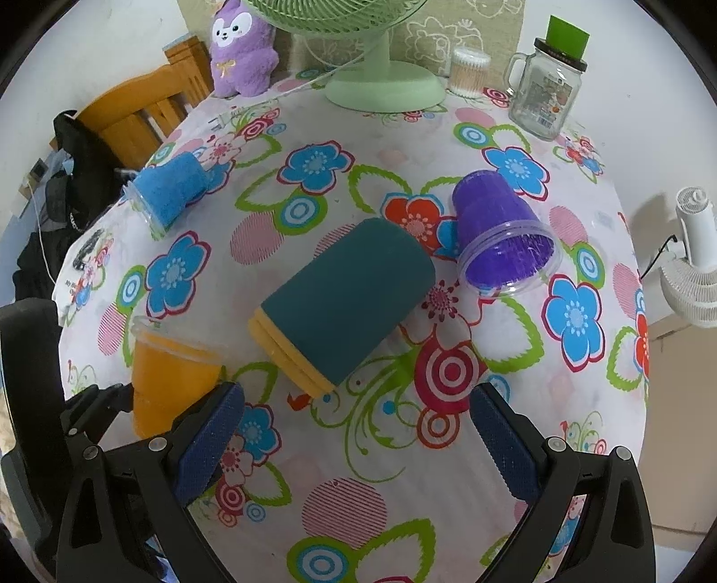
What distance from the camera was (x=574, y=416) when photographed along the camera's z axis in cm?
15.6

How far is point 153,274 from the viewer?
0.752ft

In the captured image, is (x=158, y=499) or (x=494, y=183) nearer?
(x=158, y=499)

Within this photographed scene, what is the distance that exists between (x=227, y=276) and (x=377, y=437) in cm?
17.5

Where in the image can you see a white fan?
(695, 269)

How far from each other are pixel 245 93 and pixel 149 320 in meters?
0.394

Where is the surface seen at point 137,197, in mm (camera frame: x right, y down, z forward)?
(-208, -104, 185)

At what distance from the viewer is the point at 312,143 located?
0.887 ft

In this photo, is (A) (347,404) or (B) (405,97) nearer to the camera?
(A) (347,404)

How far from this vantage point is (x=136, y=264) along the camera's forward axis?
0.779ft

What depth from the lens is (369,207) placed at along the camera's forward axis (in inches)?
9.09

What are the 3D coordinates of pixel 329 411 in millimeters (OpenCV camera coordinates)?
(-18, 71, 177)

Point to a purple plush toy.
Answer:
(242, 50)

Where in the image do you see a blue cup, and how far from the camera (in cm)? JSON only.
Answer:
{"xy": [168, 193], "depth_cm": 21.0}

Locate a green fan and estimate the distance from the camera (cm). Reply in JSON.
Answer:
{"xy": [386, 85], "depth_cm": 28.1}

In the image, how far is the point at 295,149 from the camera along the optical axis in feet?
0.886

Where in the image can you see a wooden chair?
(144,117)

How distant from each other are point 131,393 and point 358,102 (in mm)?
395

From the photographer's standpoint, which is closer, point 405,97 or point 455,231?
point 455,231

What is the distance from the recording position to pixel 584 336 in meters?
0.177

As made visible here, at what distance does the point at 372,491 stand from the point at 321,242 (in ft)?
0.634

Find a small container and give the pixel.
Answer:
(468, 72)

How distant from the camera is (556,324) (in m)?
0.183
